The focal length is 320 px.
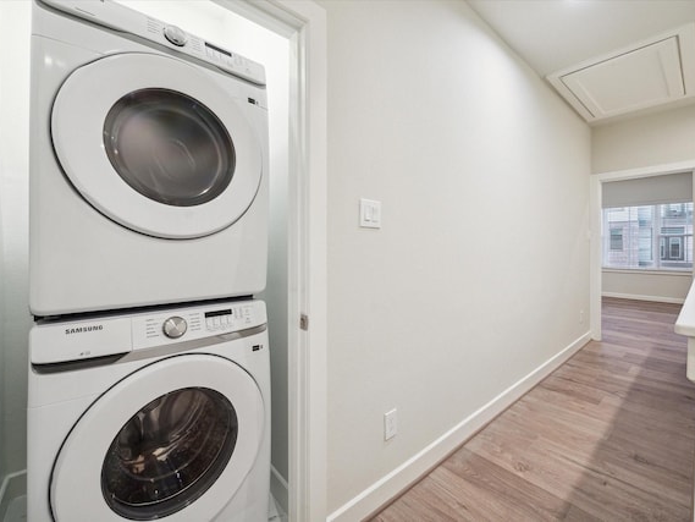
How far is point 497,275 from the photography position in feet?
6.64

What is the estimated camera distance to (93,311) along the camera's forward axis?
0.85 meters

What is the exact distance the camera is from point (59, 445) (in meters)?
0.74

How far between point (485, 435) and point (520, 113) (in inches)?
85.6

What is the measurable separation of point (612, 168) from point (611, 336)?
1959 millimetres

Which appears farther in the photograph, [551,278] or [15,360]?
[551,278]

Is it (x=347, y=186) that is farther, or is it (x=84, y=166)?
(x=347, y=186)

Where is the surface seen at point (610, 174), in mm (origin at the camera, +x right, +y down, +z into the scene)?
(2882, -950, 3390)

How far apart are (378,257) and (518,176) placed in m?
1.54

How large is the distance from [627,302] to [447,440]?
623 cm

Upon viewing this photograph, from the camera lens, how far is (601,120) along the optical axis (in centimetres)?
331

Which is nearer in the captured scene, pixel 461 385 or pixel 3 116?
pixel 3 116

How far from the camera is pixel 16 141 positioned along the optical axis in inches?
51.0

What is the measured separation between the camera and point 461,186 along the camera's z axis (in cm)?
172

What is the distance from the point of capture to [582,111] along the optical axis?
10.1 ft

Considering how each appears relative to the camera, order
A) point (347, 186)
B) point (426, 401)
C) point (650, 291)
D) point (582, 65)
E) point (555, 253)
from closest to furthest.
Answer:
1. point (347, 186)
2. point (426, 401)
3. point (582, 65)
4. point (555, 253)
5. point (650, 291)

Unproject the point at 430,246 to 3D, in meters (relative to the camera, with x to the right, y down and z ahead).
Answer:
(0.41, -0.07, 1.55)

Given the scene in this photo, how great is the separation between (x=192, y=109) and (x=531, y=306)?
2515 millimetres

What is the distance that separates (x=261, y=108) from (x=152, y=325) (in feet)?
2.61

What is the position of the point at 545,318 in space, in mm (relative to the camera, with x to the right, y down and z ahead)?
(1662, 481, 2605)

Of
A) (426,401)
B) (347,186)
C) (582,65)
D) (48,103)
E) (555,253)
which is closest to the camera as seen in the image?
(48,103)

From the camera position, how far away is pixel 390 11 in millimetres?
1329

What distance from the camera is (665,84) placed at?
2.56 metres
